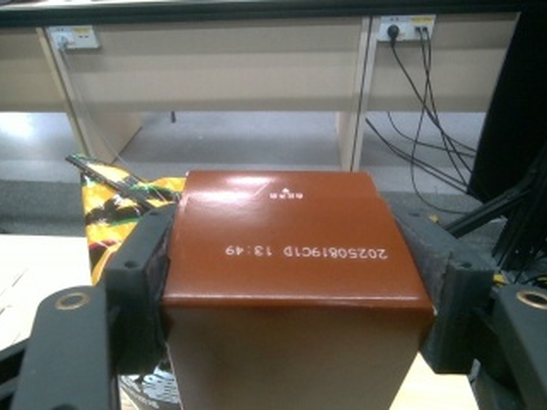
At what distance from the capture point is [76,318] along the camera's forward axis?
0.058 m

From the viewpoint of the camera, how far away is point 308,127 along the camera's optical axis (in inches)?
79.45

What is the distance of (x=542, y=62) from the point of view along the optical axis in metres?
0.920

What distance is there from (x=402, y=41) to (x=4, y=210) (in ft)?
5.465

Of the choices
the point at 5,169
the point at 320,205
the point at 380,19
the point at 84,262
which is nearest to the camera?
the point at 320,205

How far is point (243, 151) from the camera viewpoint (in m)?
1.838

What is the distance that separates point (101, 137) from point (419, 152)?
4.839 feet

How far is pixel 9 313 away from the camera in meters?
0.351

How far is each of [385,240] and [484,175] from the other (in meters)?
1.264

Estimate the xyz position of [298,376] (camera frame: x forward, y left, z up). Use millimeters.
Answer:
(85, -6, -39)

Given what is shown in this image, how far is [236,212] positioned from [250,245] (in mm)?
12

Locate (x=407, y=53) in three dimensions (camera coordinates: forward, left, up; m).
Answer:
(1.278, -0.448, 0.508)

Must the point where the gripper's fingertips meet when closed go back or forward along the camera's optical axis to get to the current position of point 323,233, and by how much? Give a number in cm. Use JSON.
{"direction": "back", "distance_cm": 2.7}

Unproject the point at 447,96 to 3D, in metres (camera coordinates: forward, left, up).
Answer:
(1.354, -0.610, 0.384)

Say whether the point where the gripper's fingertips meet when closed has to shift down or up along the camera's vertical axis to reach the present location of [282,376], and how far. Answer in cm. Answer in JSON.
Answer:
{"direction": "down", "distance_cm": 3.2}

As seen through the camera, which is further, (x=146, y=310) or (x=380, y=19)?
(x=380, y=19)

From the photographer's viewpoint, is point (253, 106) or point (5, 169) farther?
point (5, 169)

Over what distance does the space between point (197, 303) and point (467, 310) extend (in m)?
0.051

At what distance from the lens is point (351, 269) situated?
0.256ft

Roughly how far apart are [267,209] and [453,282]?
0.140 feet

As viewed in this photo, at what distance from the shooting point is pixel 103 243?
194 mm

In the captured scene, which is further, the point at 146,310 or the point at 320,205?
the point at 320,205

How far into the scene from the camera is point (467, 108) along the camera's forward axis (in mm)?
1375

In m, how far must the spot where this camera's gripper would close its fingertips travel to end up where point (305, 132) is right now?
1.908

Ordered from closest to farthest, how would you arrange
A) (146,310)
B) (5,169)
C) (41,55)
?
(146,310) → (41,55) → (5,169)

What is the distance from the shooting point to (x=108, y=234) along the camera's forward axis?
195mm

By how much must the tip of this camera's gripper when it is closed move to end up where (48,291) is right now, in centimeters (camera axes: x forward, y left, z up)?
(26.0, 23.7, -8.4)
